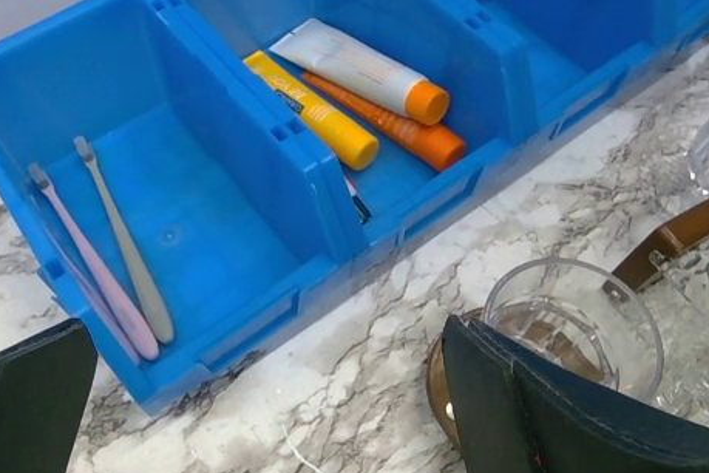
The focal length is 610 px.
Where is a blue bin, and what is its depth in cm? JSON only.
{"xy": [217, 186], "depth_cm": 45.5}
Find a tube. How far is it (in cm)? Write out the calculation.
Position in the image: (315, 47)
Opposite edges: (352, 92), (373, 49)
Size in pixels = sqrt((373 - 352)^2 + (92 - 49)^2) = 48 px
Physical size ≈ 3.6 cm
Distance = focal length * physical size / size in pixels = 610 * 3.6 / 48 = 45.8 cm
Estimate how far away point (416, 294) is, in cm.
41.9
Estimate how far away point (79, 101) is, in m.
0.440
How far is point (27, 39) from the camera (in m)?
0.384
